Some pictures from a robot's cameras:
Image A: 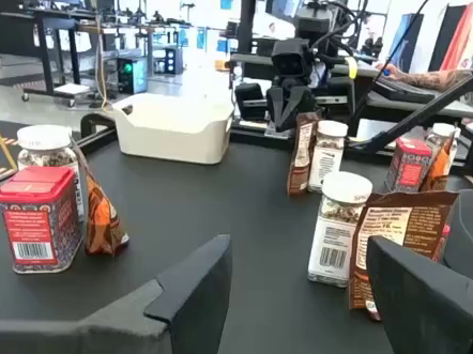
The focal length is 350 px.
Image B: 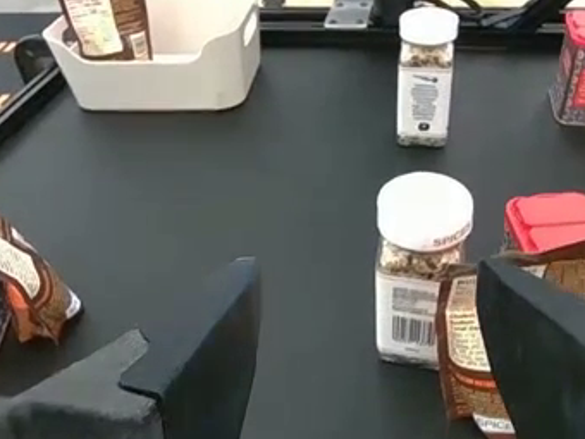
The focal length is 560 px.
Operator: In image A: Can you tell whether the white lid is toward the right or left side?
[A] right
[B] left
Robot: B
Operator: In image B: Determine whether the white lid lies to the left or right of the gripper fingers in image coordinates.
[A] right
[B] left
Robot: A
